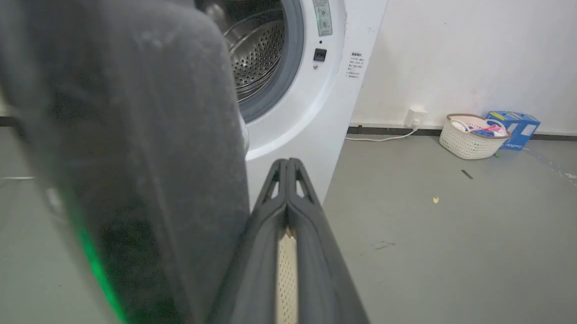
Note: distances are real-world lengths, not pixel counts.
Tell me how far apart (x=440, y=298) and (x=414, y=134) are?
92.3 cm

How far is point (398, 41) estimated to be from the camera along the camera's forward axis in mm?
982

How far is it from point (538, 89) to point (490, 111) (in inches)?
11.26

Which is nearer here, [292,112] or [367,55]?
[367,55]

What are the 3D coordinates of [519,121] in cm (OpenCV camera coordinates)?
(122.3, -21.5, 122.1)

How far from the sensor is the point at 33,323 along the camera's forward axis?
445 mm

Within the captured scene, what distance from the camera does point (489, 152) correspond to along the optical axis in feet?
3.95

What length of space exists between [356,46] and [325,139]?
19.9 cm

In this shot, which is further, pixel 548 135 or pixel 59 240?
pixel 548 135

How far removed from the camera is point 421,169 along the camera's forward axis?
1.06 metres

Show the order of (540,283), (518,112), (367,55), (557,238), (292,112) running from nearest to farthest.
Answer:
(367,55)
(292,112)
(540,283)
(557,238)
(518,112)

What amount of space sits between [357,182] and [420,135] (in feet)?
2.13

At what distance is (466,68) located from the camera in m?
1.11

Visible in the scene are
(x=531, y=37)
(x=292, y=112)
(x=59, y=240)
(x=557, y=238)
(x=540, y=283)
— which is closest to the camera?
(x=292, y=112)

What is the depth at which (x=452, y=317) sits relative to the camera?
1.866 ft

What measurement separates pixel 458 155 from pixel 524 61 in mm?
576

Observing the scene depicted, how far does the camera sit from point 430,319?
56.1cm

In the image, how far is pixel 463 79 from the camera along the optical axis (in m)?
1.14

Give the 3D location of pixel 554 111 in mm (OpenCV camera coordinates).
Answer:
(1627, -304, 1373)

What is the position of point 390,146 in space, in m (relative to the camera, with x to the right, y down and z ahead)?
(0.497, -0.078, 1.190)

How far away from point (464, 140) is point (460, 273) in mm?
732

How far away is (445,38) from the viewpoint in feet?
3.29

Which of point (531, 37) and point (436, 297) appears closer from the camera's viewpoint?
point (436, 297)
